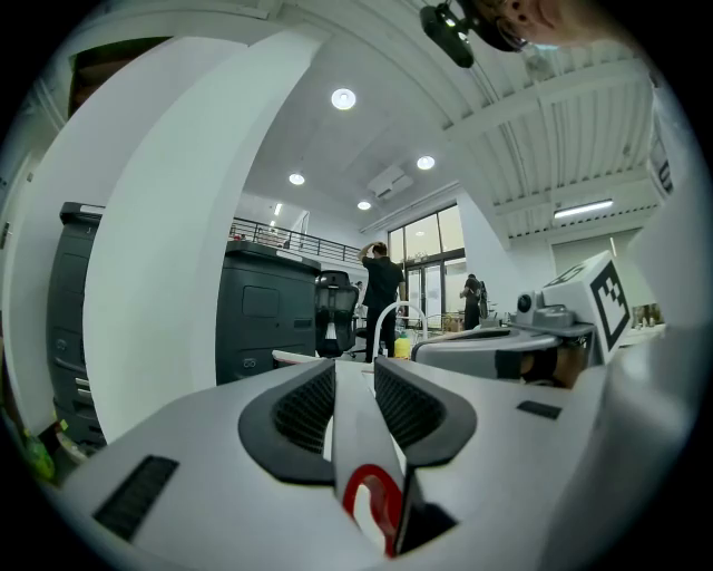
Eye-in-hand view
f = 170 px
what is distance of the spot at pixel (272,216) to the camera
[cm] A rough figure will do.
Roughly 582 cm.
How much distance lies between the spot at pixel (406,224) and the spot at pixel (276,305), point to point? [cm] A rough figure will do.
Roughly 752 cm.
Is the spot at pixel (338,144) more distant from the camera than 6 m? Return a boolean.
False
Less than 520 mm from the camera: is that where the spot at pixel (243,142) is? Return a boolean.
True
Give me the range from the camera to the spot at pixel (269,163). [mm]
Roughly 4204 mm.
